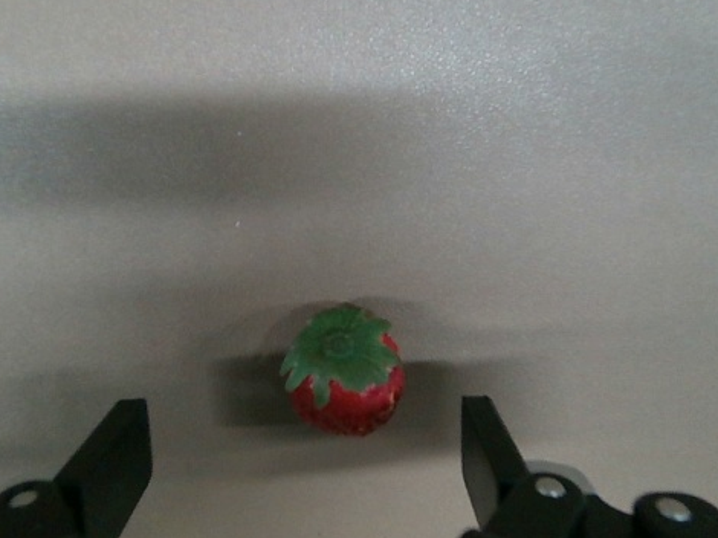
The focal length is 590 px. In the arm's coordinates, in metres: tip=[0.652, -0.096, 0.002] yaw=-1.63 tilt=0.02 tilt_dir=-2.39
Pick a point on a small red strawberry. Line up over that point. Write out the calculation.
Small red strawberry: at (344, 367)
Spot straight below the gripper: (307, 419)
Gap right in the image ≈ 0.011 m
Gap up in the image ≈ 0.022 m
Image right, in the arm's axes = (cos(yaw), sin(yaw)) = (cos(-1.63), sin(-1.63)) = (-0.059, -0.998)
Image up, in the arm's axes = (-sin(yaw), cos(yaw)) = (0.998, -0.059)
Move = gap right × image right + gap up × image up = 0.011 × (-0.059, -0.998) + 0.022 × (0.998, -0.059) = (0.021, -0.012) m
Goal = tip + move = (0.652, -0.096) + (0.021, -0.012) = (0.673, -0.108) m
Length of the move = √(0.021² + (-0.012)²) = 0.024 m
Lined up already (within 0.02 m)? 0.024 ≥ 0.02, so no
